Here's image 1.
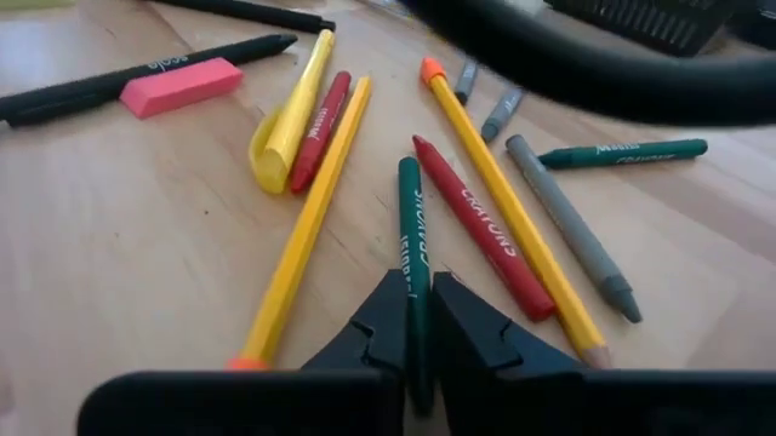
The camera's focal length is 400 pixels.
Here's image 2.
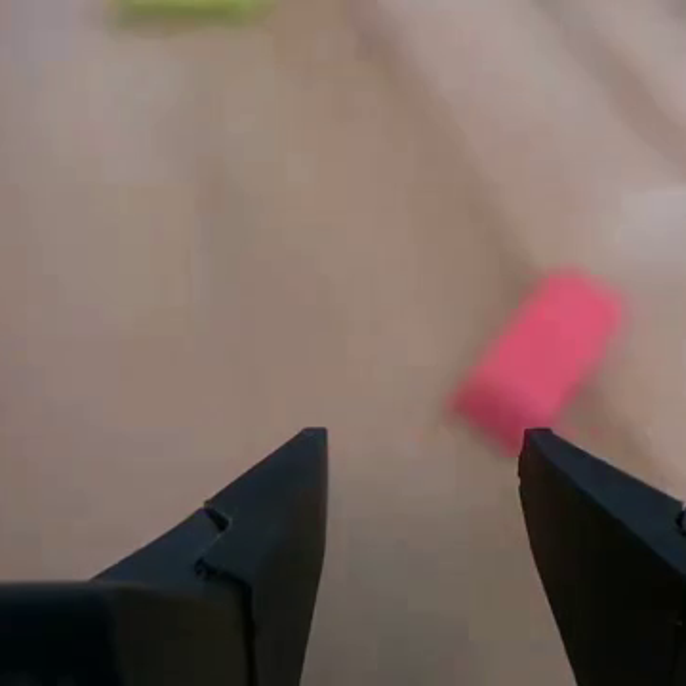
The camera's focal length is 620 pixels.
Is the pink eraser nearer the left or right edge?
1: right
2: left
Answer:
1: right
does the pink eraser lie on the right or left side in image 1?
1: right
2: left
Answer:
2: left
